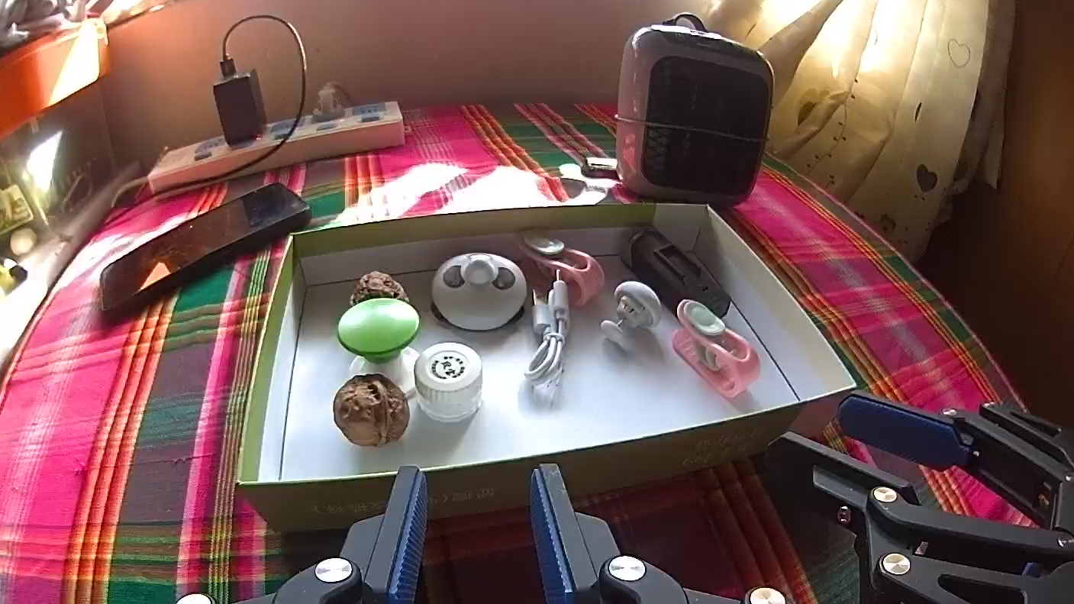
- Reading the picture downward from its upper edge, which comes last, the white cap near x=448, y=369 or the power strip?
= the white cap
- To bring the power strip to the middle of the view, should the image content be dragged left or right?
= right
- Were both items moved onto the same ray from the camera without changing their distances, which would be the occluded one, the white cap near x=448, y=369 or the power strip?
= the power strip
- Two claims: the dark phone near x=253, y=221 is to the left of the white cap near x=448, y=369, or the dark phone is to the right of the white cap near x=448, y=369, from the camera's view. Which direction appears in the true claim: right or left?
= left
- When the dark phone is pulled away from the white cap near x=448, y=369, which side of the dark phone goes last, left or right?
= right
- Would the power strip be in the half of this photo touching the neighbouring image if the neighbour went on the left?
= yes
